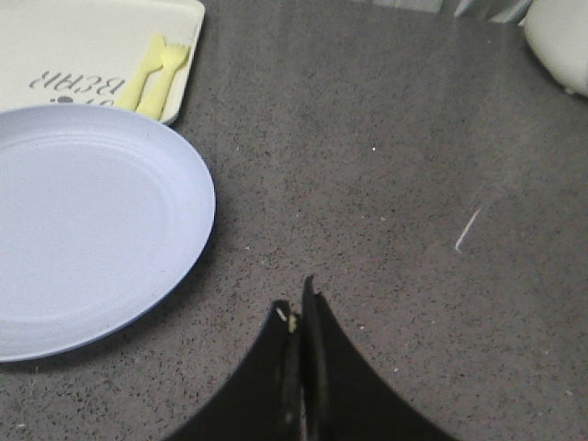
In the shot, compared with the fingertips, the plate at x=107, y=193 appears higher.
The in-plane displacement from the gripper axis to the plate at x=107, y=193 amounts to 0.152 m to the left and 0.044 m down.
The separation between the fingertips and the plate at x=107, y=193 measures 0.292 m.
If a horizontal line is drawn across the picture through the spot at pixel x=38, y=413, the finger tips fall above it.
